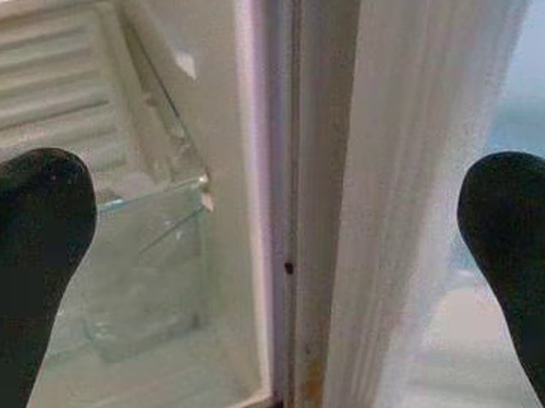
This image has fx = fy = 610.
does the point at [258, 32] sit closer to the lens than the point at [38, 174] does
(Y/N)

N.

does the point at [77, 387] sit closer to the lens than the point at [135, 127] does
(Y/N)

N.

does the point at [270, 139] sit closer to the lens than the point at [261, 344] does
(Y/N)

Y.

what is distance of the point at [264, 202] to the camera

Around 36.4 cm.

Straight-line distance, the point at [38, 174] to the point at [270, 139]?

Around 24.7 cm.

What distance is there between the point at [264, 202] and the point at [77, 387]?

Around 30.5 cm.

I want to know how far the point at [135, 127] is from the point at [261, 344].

Around 18.8 cm.

